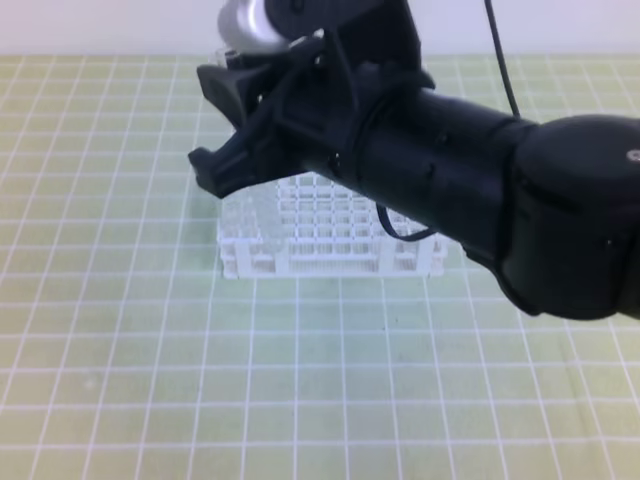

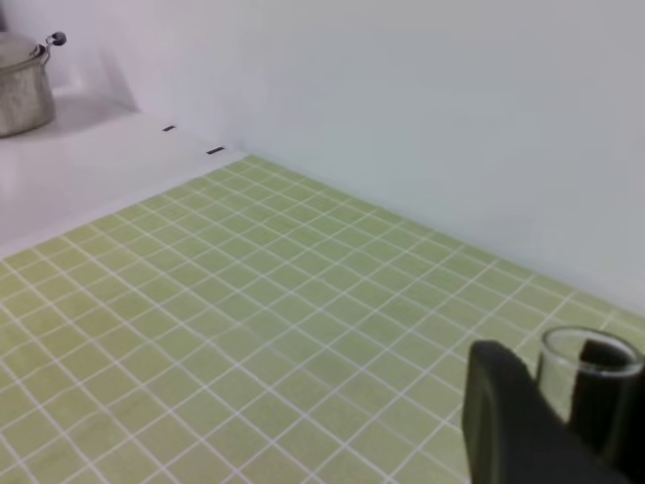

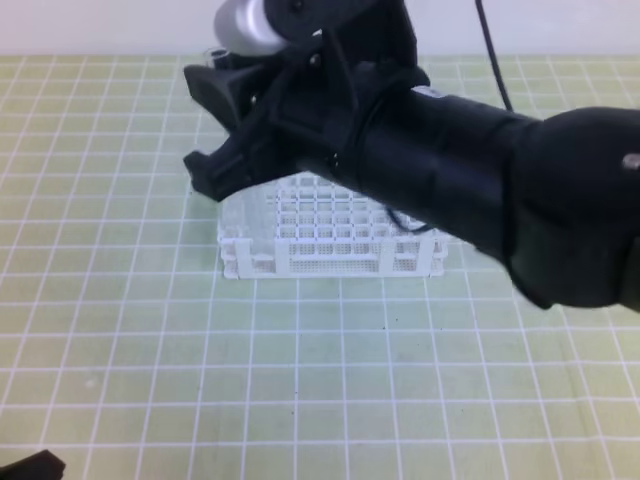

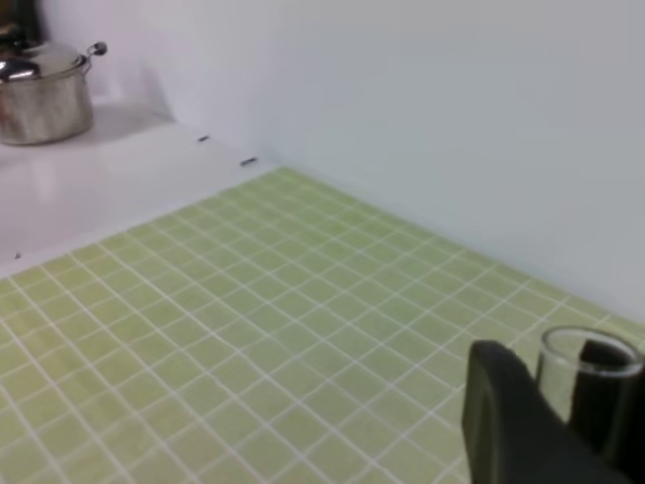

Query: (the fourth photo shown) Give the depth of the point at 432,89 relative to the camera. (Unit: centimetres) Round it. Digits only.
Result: 75
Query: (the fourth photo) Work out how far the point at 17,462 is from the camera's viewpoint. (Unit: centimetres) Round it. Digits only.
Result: 52
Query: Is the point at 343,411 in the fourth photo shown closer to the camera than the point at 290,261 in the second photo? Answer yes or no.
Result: yes
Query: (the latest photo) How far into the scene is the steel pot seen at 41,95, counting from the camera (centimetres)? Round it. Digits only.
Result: 112
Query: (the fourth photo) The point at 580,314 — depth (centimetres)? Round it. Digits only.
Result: 68
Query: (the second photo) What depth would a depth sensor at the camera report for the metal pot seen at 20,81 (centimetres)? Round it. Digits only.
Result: 111
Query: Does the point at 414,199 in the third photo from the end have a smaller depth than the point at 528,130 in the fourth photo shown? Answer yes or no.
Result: no
